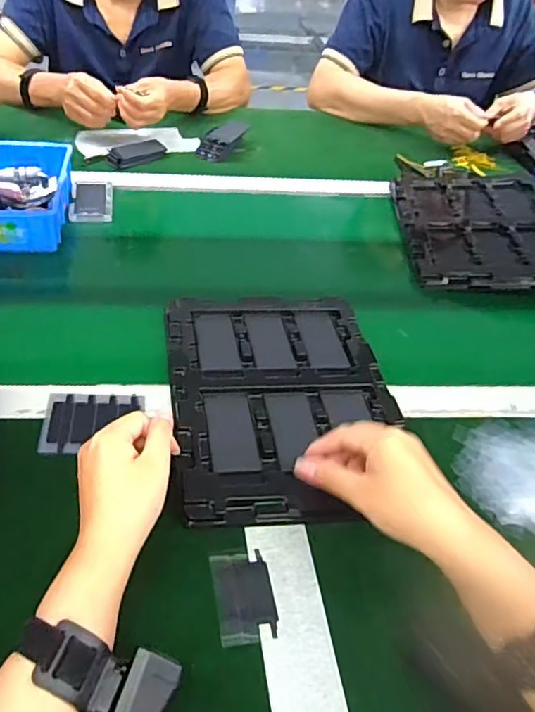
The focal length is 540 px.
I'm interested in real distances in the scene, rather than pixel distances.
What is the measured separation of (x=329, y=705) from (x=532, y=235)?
2.172 feet

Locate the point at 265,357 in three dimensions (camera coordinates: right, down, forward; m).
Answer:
(-0.007, -0.001, 0.584)

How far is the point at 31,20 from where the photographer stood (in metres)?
0.987

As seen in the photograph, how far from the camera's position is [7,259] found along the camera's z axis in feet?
2.191

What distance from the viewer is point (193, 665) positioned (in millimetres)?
389

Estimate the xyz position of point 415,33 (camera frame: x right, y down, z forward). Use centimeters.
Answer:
(29.2, -66.3, 111.7)

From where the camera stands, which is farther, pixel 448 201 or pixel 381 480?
pixel 448 201

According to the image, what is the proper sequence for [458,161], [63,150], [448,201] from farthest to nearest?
[458,161] > [448,201] > [63,150]

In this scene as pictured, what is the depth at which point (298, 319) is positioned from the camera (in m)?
0.636

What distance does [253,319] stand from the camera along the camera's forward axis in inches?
24.54

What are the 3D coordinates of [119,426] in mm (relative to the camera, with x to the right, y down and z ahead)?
(-113, 51, 395)

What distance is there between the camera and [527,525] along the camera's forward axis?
514 mm

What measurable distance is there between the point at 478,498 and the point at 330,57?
3.121 ft

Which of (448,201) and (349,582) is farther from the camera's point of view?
(448,201)

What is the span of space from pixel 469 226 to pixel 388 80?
515mm

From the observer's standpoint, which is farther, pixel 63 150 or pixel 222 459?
pixel 63 150

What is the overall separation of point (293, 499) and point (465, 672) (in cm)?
16.2

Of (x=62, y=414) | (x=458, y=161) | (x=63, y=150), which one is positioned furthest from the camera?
(x=458, y=161)

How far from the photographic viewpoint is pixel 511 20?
113.0 cm

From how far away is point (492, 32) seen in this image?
1131 millimetres

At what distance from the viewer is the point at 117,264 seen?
2.417 ft

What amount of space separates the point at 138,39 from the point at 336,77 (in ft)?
1.377

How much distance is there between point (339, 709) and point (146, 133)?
899 mm
